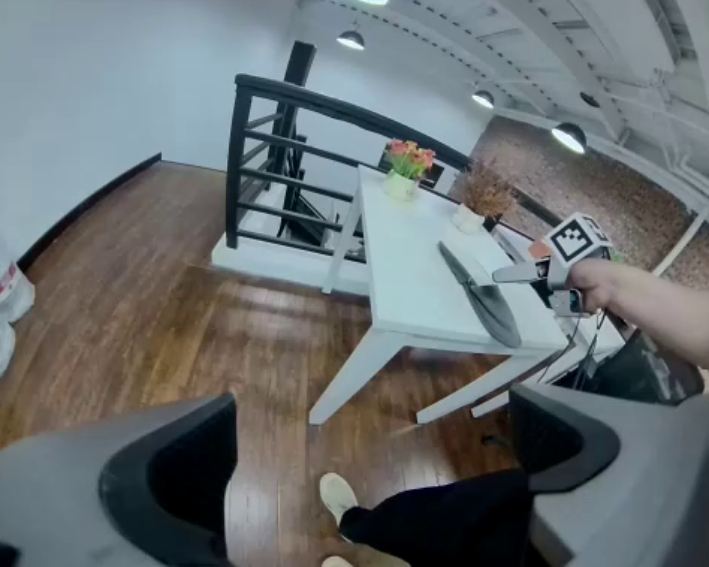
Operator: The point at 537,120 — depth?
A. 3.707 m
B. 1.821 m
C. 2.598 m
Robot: A. 3.707 m
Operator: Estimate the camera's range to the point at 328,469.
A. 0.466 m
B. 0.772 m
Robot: B. 0.772 m
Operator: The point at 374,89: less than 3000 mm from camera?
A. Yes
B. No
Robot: B. No
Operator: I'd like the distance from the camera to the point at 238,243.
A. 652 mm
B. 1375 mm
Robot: B. 1375 mm
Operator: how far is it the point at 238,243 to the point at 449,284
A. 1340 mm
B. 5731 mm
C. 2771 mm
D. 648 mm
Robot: A. 1340 mm
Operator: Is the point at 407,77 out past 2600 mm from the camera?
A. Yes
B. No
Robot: A. Yes
